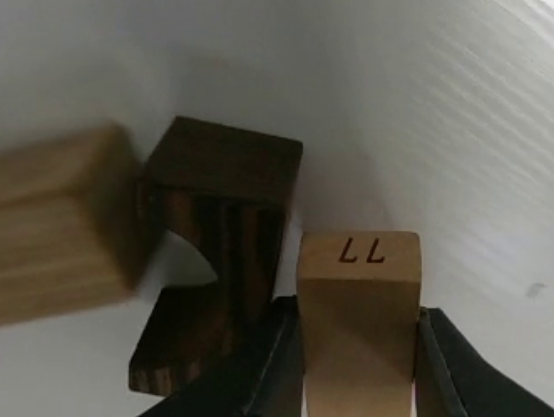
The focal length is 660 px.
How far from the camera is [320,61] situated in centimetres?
14.1

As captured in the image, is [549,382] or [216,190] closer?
[216,190]

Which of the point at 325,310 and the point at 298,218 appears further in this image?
the point at 298,218

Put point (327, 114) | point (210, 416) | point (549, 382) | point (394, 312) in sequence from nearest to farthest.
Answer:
1. point (210, 416)
2. point (394, 312)
3. point (327, 114)
4. point (549, 382)

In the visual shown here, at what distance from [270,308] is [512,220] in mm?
65

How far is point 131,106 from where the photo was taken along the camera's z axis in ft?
0.505

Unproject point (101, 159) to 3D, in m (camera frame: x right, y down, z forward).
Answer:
(-0.037, -0.010, 0.146)

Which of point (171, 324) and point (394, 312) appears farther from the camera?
point (171, 324)

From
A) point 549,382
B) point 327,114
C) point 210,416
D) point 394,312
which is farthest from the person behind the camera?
point 549,382

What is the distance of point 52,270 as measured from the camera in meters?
0.145

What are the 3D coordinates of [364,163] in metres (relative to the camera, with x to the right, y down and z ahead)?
(0.020, -0.010, 0.152)

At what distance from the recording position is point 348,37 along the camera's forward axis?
13.8 cm

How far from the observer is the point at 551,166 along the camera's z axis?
146 millimetres

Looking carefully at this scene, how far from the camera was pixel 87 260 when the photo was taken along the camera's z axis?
142mm

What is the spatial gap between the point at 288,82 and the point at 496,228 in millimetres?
61

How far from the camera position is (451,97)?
0.141 m

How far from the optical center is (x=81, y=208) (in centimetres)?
13.7

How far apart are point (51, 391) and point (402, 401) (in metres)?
0.119

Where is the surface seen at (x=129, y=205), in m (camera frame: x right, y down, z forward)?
(-0.032, -0.001, 0.151)

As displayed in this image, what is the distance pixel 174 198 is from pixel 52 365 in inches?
3.86

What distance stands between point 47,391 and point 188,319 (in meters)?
0.073

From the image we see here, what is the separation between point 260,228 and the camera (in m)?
0.133

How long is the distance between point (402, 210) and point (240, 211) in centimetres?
4.6
